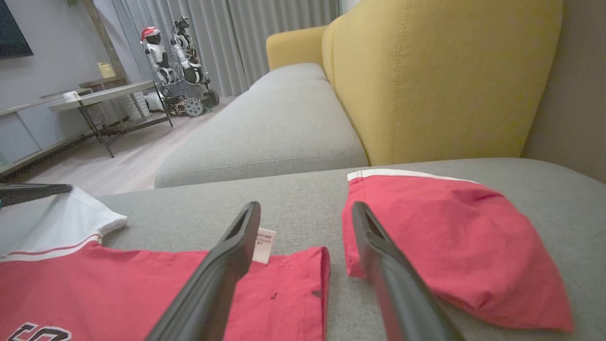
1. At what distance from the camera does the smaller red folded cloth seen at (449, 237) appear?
17.8 cm
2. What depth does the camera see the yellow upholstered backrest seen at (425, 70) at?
40.1 cm
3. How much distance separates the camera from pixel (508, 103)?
42.1 cm
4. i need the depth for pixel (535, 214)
24.6 cm
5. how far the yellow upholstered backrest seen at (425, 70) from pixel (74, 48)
353.9 cm
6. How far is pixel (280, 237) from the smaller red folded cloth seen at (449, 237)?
15.9 cm
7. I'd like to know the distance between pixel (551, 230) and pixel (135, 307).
40.4 cm
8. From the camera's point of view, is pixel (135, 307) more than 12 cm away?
yes
